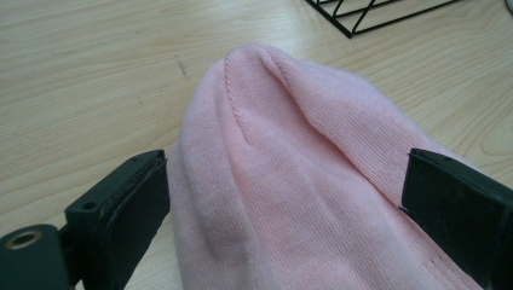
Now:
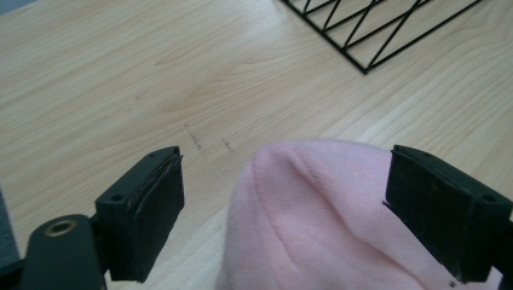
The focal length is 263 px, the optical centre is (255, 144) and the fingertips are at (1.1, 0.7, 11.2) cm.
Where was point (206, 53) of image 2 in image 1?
[208, 9]
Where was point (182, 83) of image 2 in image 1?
[180, 27]
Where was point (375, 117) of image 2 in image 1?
[355, 69]
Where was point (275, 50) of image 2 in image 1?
[270, 13]
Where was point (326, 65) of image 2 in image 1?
[315, 28]
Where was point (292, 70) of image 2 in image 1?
[283, 28]
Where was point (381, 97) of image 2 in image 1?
[363, 55]
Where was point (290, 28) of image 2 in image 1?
[288, 0]
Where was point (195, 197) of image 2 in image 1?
[170, 109]
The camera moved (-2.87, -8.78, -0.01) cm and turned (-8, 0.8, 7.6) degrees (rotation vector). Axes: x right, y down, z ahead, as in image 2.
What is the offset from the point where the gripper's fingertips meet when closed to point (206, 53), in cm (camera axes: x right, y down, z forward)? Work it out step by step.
Match in image 1: (208, 9)
Lens distortion: small
With the camera's turn undone = (208, 9) rotated by (8, -0.8, -7.6) degrees = (178, -33)
Shift in y = -33 - 53 = -86 px
Pixels from centre = -33 - 144 = -177 px
Depth = (focal length × move down - pixels from centre × move ahead) / shift = (263 × (-8.78) - (-177) × (-0.01)) / (-86) = (-2309.14 - 1.77) / (-86) = -2310.91 / (-86) = 26.9 cm
Right of the camera = (x - centre x) × depth / focal length = (206 - 255) × 26.9 / 263 = -5.0 cm
Down from the camera = (y - centre y) × depth / focal length = (53 - 144) × 26.9 / 263 = -9.3 cm
Offset = (right, down, depth) - fingertips = (-5.0, -9.3, 26.9) - (1.1, 0.7, 11.2) = (-6.1, -10.0, 15.7) cm
Between the fingers? no
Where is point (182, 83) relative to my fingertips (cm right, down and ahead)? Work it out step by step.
Match in image 1: (180, 27)
Lens distortion: small
With the camera's turn undone = (180, 27) rotated by (8, -0.8, -7.6) degrees = (152, -8)
Shift in y = -8 - 83 = -91 px
Pixels from centre = -8 - 144 = -152 px
Depth = (focal length × move down - pixels from centre × move ahead) / shift = (263 × (-8.78) - (-152) × (-0.01)) / (-91) = (-2309.14 - 1.52) / (-91) = -2310.66 / (-91) = 25.4 cm
Right of the camera = (x - centre x) × depth / focal length = (182 - 255) × 25.4 / 263 = -7.1 cm
Down from the camera = (y - centre y) × depth / focal length = (83 - 144) × 25.4 / 263 = -5.9 cm
Offset = (right, down, depth) - fingertips = (-7.1, -5.9, 25.4) - (1.1, 0.7, 11.2) = (-8.2, -6.6, 14.2) cm
Between the fingers? no
